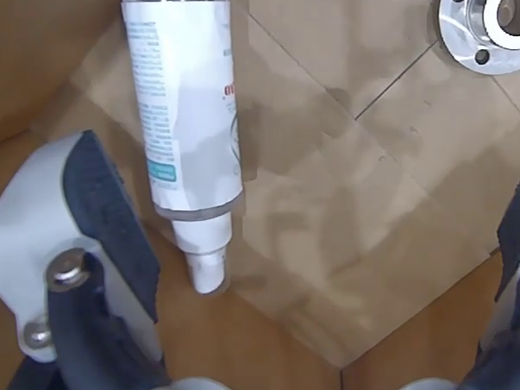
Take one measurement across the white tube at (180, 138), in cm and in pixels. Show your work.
True size ~ 3.8 cm
Edge pixels: (143, 141), (238, 135)
Apparent size = sqrt((238 - 143)**2 + (141 - 135)**2) = 95 px
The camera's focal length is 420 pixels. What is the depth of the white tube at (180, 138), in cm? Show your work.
Distance = focal length * true size / apparent size = 420 * 3.8 / 95 = 16.8 cm
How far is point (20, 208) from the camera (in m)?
0.09
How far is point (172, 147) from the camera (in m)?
0.16
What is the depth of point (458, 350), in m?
0.20
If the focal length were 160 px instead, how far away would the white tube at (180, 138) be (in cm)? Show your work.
Distance = focal length * true size / apparent size = 160 * 3.8 / 95 = 6.4 cm
